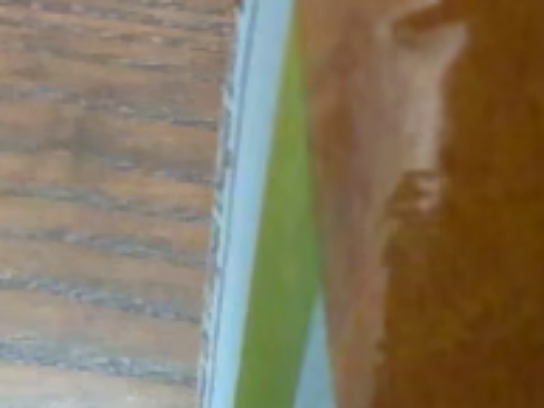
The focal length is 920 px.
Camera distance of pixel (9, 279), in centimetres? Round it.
That's 22 centimetres.
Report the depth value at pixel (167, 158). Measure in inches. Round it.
Approximately 9 inches.
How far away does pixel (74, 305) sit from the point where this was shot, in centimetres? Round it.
Estimated at 22 centimetres.
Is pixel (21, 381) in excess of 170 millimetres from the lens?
yes
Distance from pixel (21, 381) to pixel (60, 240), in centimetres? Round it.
Roughly 3 centimetres in a straight line.
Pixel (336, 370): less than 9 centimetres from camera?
yes
